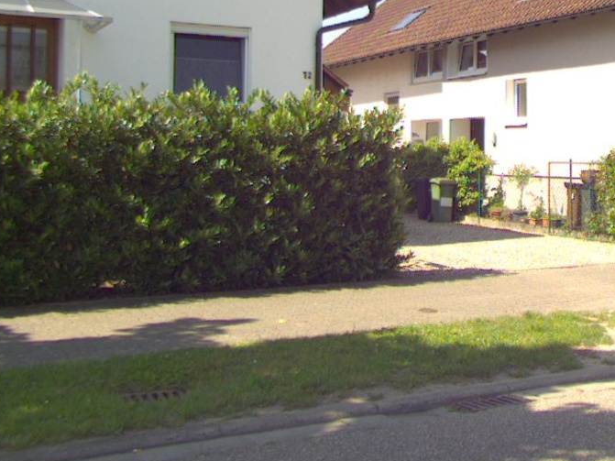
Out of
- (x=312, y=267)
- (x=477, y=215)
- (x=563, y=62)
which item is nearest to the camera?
(x=312, y=267)

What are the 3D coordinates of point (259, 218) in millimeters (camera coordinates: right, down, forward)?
(-498, -139, 10366)

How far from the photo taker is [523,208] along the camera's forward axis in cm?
1765

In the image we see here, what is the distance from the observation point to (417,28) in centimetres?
2591

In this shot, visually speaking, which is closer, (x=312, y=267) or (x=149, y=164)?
(x=149, y=164)

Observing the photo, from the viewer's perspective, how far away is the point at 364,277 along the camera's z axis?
34.9ft

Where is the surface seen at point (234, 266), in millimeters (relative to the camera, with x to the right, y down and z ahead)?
(-765, 360, 10298)

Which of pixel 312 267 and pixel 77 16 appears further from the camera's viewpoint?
pixel 77 16

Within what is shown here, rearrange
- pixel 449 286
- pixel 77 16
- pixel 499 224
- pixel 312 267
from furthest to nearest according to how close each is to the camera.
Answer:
1. pixel 499 224
2. pixel 77 16
3. pixel 312 267
4. pixel 449 286

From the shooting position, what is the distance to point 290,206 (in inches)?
411

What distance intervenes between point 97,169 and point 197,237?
124cm

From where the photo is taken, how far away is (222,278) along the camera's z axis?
10.3 meters

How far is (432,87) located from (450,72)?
1445 millimetres

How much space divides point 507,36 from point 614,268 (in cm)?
1226

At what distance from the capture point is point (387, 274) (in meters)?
10.9

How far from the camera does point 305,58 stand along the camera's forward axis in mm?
15422

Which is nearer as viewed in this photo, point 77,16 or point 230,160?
point 230,160

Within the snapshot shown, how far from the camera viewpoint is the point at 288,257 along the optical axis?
10.6 meters

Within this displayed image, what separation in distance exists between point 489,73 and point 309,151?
1380cm

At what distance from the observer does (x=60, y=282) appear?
9760 millimetres

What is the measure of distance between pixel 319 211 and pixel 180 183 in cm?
164

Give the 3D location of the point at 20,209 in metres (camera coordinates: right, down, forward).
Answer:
(-2.75, -0.22, 9.42)

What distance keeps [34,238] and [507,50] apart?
614 inches
